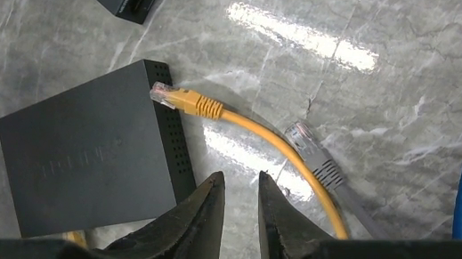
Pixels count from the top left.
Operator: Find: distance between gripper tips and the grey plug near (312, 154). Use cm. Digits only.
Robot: 7
